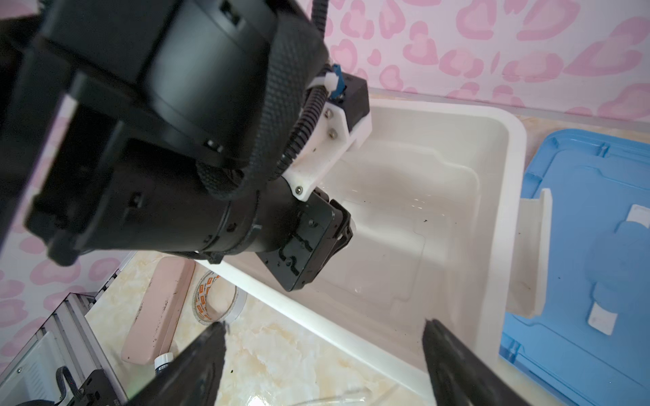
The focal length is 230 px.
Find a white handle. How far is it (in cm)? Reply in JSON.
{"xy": [529, 275], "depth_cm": 15.8}
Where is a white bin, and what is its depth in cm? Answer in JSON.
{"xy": [427, 188], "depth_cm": 32.9}
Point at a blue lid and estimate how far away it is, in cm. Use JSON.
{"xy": [592, 367], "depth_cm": 23.5}
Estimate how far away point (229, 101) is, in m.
0.07
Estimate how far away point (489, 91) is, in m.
0.43
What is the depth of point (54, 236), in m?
0.08
